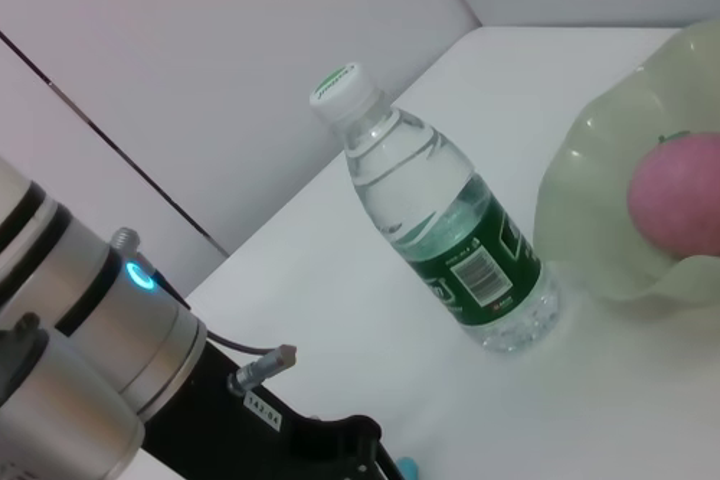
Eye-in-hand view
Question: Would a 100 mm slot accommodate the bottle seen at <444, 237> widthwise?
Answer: Yep.

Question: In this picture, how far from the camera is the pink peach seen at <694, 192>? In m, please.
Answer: ~0.418 m.

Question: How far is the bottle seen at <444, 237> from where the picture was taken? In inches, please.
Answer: ~17.4 in.

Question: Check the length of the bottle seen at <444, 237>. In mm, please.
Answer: ~179 mm.

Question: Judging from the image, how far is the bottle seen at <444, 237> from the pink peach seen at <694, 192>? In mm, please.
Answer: ~124 mm.

